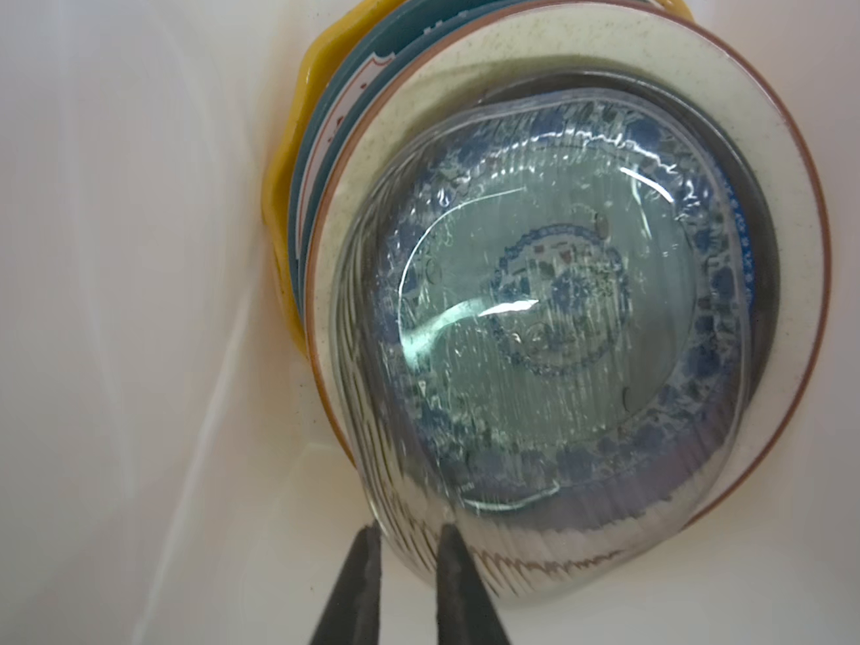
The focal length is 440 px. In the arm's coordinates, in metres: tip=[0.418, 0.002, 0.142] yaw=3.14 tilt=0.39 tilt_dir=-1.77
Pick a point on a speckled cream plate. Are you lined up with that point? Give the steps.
Speckled cream plate: at (553, 31)
Spot straight below the gripper: (397, 444)
Offset right in the picture ≈ 0.048 m
Offset up in the picture ≈ 0.121 m
Picture right, in the arm's axes = (cos(yaw), sin(yaw)) = (cos(3.14), sin(3.14)) = (-1.000, 0.002)
Picture up, in the arm's axes = (-sin(yaw), cos(yaw)) = (-0.002, -1.000)
Move = offset right × picture right + offset up × picture up = 0.048 × (-1.000, 0.002) + 0.121 × (-0.002, -1.000) = (-0.048, -0.121) m
Target = tip + move = (0.418, 0.002) + (-0.048, -0.121) = (0.370, -0.119) m
Distance to move = √((-0.048)² + (-0.121)²) = 0.130 m
Lined up (within 0.02 m)? 0.130 ≥ 0.02, so no
